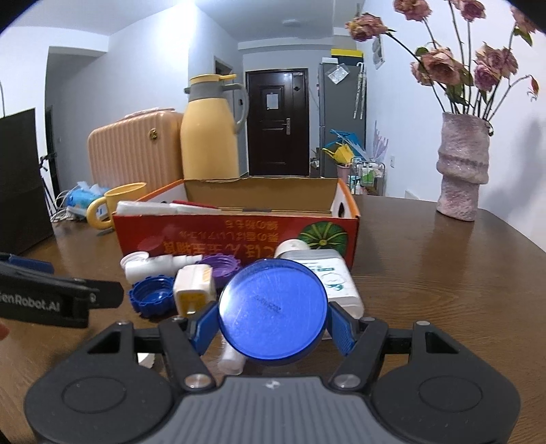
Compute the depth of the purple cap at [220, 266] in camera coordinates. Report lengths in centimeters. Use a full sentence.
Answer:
In this image, the depth of the purple cap at [220, 266] is roughly 28 cm.
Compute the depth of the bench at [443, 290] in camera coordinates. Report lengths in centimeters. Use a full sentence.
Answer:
In this image, the depth of the bench at [443, 290] is roughly 25 cm.
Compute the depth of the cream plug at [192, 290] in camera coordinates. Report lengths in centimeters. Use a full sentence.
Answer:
In this image, the depth of the cream plug at [192, 290] is roughly 20 cm.
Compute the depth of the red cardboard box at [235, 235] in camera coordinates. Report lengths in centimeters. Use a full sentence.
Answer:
In this image, the depth of the red cardboard box at [235, 235] is roughly 28 cm.
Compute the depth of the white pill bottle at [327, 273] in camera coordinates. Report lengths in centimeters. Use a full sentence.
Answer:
In this image, the depth of the white pill bottle at [327, 273] is roughly 21 cm.
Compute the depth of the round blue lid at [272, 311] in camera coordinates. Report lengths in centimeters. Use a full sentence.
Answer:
In this image, the depth of the round blue lid at [272, 311] is roughly 13 cm.
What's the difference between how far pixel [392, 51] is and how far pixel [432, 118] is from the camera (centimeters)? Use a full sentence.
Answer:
Pixel [392, 51] sits deeper in the scene than pixel [432, 118], by 33 cm.
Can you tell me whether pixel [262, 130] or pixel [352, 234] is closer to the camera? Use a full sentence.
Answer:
Out of pixel [262, 130] and pixel [352, 234], closest to the camera is pixel [352, 234].
